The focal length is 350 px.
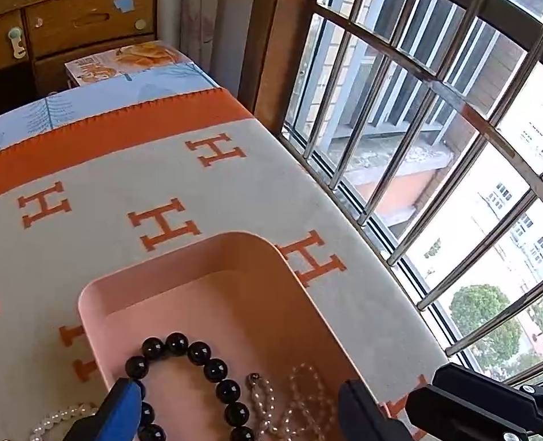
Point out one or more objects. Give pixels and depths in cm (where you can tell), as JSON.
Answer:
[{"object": "blanket", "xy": [66, 262], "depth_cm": 23.7}, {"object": "pearl bracelet", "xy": [54, 422]}, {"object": "pink tray", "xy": [237, 274], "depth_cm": 25.7}, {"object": "barred window", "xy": [495, 136]}, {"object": "clear bead necklace", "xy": [294, 422]}, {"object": "black bead bracelet", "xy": [220, 382]}]

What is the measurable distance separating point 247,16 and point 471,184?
61.5 centimetres

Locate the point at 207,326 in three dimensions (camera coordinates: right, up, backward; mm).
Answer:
(-43, -71, -228)

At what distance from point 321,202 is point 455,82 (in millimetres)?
396

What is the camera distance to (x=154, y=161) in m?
0.325

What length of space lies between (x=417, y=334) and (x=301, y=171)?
189mm

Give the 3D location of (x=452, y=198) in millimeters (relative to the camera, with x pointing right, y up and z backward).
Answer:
(321, 53, -569)

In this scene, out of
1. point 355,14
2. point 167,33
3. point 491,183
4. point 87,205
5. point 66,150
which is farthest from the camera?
point 167,33

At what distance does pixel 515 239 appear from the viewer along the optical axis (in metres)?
0.467

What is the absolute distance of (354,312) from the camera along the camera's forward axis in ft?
0.858

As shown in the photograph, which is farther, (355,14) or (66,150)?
(355,14)

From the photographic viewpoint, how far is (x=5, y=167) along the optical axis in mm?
290

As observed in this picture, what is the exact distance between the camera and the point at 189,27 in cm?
85.6

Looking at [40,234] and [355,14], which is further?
[355,14]

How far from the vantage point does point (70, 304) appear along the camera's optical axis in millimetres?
217

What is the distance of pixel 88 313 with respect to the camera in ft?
0.603

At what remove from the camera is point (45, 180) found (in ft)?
0.941

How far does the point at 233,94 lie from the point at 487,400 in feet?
3.067
